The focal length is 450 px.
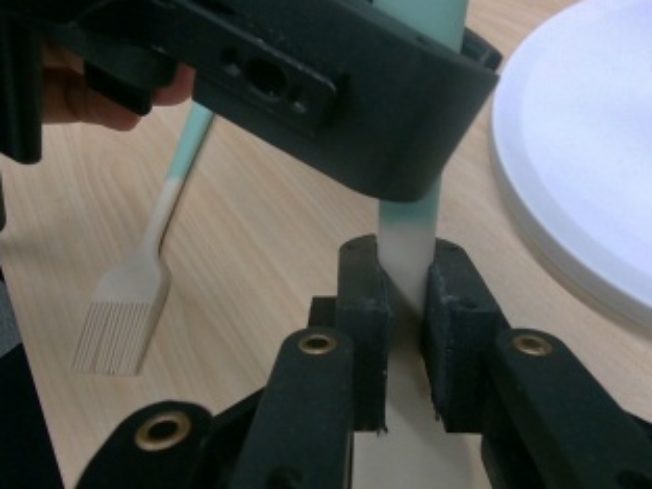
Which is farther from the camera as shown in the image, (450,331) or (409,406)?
(409,406)

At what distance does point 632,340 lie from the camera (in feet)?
0.486

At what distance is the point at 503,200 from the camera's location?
0.618 ft

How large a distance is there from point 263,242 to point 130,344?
0.068 m

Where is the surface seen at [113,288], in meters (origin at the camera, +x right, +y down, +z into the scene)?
(-0.091, 0.019, 0.201)

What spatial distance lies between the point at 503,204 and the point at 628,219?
0.047 meters

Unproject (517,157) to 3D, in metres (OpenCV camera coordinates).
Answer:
(0.081, -0.037, 0.185)

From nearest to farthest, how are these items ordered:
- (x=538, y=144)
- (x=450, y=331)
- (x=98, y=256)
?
(x=450, y=331), (x=538, y=144), (x=98, y=256)

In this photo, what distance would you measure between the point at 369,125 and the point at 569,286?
143 mm

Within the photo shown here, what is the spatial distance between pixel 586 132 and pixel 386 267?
14.8cm

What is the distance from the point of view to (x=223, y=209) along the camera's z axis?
0.220 metres

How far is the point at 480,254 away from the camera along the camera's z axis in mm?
178

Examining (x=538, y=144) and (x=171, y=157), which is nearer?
(x=538, y=144)

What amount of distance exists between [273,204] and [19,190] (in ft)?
0.493

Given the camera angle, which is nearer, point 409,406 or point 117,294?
point 409,406

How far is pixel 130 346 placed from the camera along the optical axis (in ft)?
0.613

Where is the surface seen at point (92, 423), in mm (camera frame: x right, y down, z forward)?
(-88, 68, 176)

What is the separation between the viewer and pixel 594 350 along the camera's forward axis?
14.9 centimetres

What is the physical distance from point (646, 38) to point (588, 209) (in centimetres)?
10.9

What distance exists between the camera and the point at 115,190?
0.242m

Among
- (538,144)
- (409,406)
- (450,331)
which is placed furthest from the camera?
(538,144)

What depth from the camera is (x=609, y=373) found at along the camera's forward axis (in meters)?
0.144

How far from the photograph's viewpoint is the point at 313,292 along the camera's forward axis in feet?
0.607
